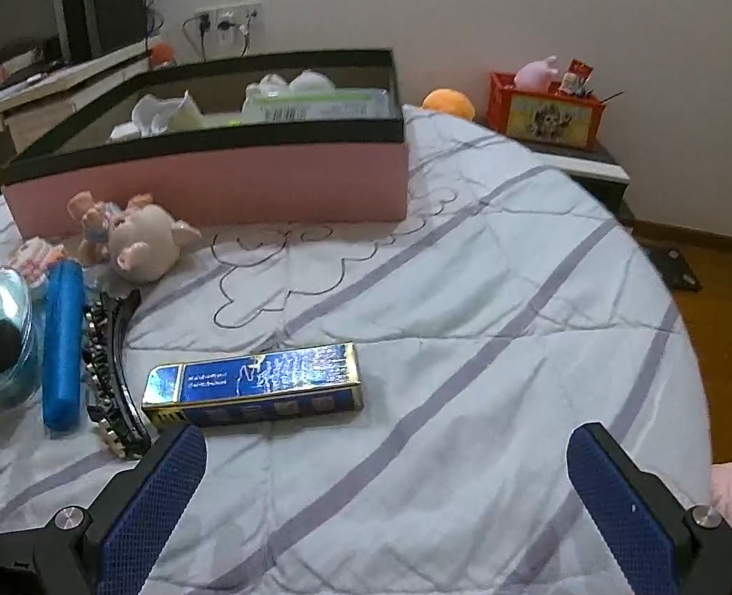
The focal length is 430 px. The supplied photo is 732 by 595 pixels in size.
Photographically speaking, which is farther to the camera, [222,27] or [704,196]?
[704,196]

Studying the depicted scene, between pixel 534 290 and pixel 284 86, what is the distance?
0.768ft

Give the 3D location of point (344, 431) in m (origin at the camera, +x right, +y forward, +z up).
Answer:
(-0.007, 0.139, -0.044)

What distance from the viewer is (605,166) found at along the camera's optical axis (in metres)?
1.052

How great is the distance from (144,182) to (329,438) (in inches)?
7.20

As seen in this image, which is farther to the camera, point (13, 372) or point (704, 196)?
point (704, 196)

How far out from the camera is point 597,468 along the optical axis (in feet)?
0.282

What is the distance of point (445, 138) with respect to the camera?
0.326m

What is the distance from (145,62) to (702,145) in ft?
6.597

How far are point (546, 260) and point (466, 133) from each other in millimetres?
179

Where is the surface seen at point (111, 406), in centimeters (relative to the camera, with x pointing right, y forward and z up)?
(-9.5, 13.8, -4.0)

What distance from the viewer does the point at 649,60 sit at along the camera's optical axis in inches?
42.16

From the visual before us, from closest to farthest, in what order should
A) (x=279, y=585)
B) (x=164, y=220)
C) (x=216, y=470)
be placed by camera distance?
1. (x=279, y=585)
2. (x=216, y=470)
3. (x=164, y=220)

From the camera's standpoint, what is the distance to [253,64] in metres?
0.383

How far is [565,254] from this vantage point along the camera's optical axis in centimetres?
21.0

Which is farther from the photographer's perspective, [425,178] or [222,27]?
[222,27]

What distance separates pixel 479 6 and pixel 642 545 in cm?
141.2

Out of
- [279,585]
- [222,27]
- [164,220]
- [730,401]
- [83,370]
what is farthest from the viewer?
[222,27]

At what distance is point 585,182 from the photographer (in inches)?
41.05

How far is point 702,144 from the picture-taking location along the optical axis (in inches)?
47.70

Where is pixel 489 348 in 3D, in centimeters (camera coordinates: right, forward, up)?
(4.8, 16.5, -2.0)

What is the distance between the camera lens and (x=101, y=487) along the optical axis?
0.120 metres

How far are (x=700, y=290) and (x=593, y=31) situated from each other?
0.996 m
